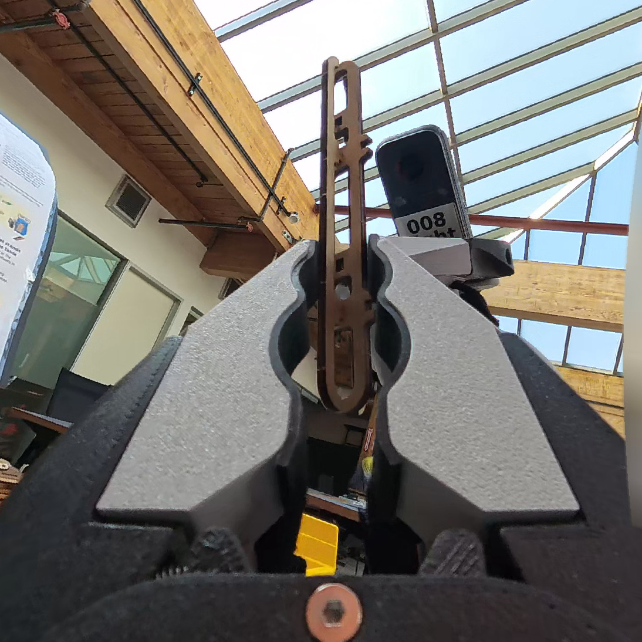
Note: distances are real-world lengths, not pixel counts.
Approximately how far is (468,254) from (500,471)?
0.132 m

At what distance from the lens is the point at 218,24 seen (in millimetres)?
3988

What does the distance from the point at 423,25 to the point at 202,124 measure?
89.52 inches

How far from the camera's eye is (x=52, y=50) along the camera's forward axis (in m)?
3.855

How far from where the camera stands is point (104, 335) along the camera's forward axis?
203.21 inches

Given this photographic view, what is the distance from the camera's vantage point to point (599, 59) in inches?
174.56

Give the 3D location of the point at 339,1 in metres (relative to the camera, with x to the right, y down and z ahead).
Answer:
(0.179, -2.826, 3.927)

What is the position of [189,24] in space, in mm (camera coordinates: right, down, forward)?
(-1032, -2387, 3657)

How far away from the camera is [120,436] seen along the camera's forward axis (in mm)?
78

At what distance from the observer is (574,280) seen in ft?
14.315

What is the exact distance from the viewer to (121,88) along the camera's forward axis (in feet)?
13.188

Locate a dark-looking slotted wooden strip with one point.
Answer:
[339, 209]

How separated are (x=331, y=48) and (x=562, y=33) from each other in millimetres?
2277

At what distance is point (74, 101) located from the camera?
13.967 ft
